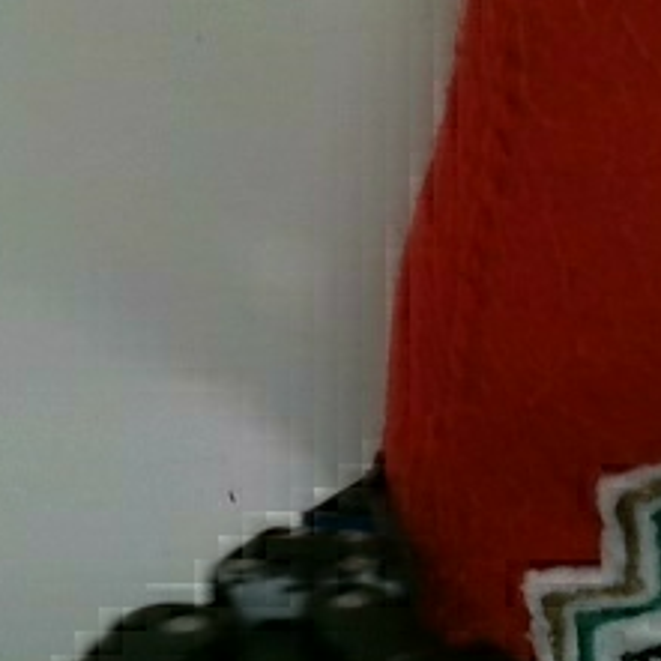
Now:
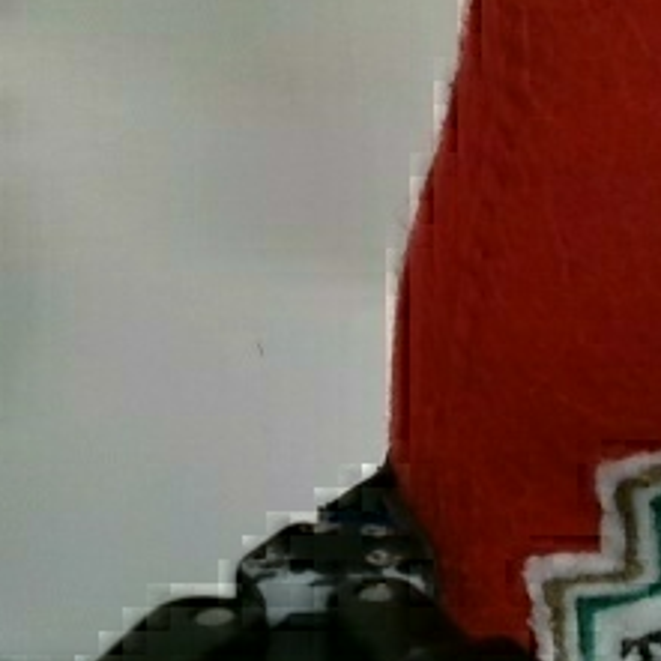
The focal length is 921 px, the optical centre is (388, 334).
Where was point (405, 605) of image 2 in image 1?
on the gripper
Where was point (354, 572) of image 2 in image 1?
on the gripper
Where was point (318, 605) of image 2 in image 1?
on the gripper
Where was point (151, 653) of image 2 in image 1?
on the gripper
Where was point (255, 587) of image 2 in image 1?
on the gripper
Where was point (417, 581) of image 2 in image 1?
on the gripper
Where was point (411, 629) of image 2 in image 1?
on the gripper
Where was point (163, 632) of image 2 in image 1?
on the gripper
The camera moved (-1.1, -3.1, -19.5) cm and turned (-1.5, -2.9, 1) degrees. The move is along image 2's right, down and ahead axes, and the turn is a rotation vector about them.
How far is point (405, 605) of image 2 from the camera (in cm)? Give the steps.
Match in image 1: it moves with the camera, so can't triangulate
Depth by eye ≈ 10.6 cm
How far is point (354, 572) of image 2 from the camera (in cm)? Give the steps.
Match in image 1: it moves with the camera, so can't triangulate
Depth by eye ≈ 11.6 cm
